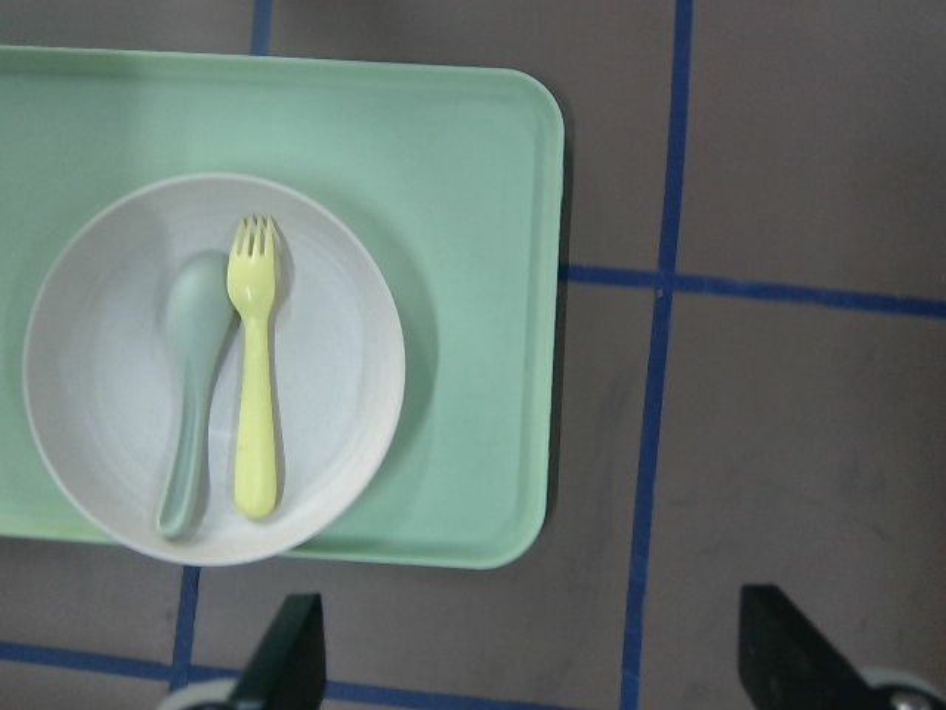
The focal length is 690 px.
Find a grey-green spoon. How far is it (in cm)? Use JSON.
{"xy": [201, 314], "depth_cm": 36.1}
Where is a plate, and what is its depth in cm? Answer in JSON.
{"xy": [99, 377], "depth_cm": 36.7}
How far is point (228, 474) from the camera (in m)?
0.365
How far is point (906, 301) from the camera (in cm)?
36.9
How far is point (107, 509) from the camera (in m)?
0.358
